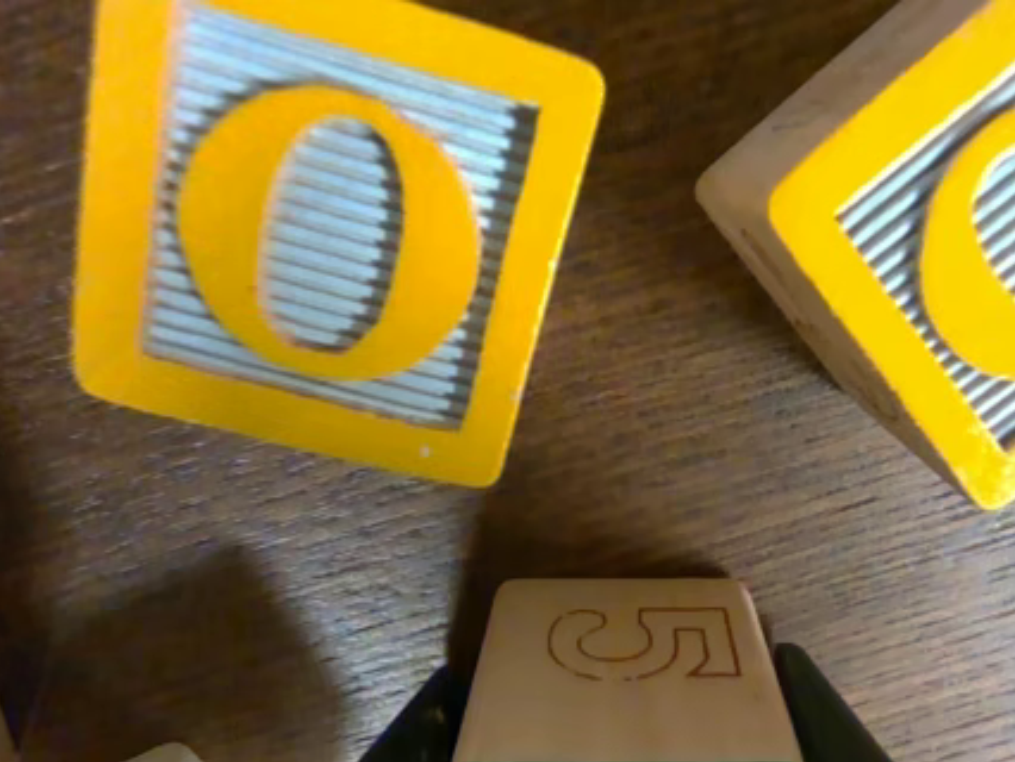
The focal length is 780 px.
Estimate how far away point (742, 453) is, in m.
0.090
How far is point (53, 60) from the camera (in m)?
0.075
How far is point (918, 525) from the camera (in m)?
0.093
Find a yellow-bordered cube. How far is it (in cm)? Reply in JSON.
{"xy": [339, 144], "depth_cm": 4.9}
